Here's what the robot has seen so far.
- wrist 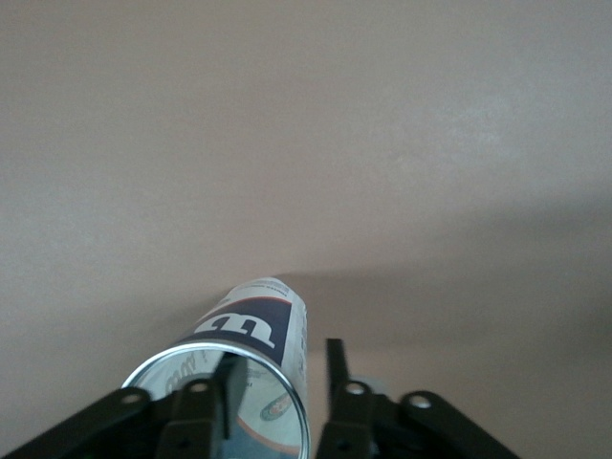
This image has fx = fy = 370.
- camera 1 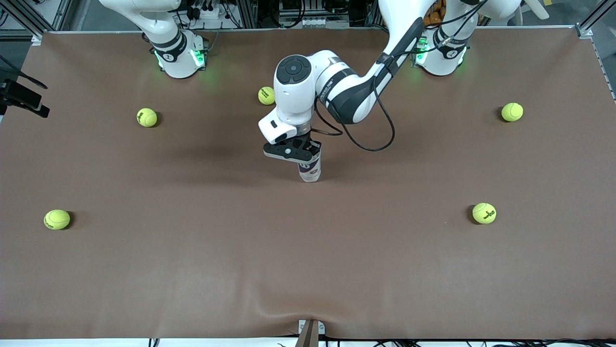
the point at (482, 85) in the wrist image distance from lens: 13.3 in
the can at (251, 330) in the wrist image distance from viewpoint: 6.2 in
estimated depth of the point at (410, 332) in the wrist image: 13.5 in
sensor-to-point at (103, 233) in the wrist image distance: 13.3 in
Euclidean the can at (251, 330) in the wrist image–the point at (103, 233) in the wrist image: 9.8 in
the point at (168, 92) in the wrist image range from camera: 13.2 in
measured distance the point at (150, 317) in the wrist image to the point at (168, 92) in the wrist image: 8.2 in
